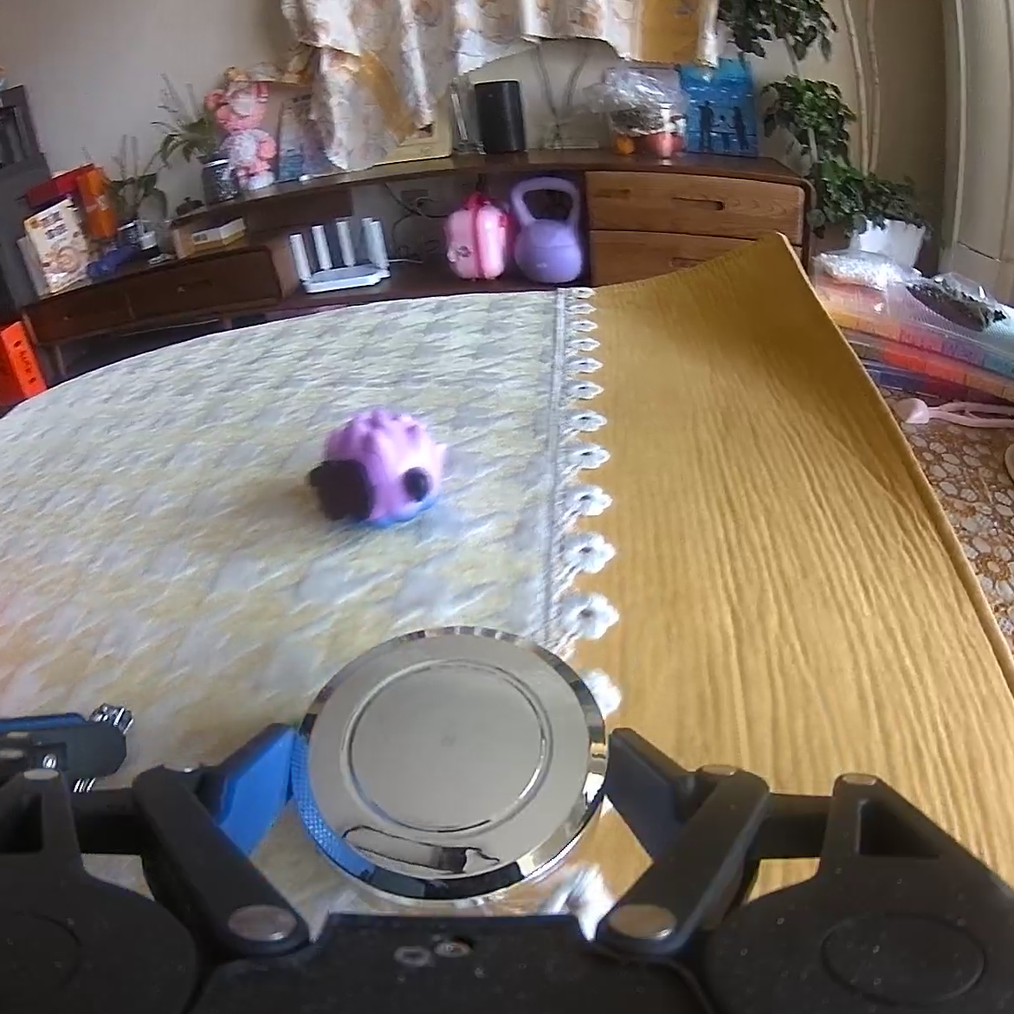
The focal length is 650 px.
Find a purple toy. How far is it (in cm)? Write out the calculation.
Pixel: (378, 474)
Edges: (369, 522), (384, 409)
Span in pixels = √((384 - 369)² + (522 - 409)²) = 114 px
True span ≈ 4.8 cm
Depth = focal length × true span / span in pixels = 650 × 4.8 / 114 = 27.4 cm
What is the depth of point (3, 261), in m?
1.707
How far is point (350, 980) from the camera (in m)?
0.049
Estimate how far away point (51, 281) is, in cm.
177.9
